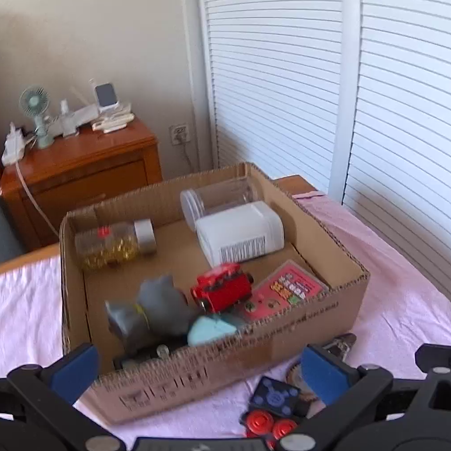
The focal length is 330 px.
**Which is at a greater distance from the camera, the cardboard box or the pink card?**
The pink card, by depth.

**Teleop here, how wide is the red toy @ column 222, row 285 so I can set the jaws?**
Looks like 2.1 in.

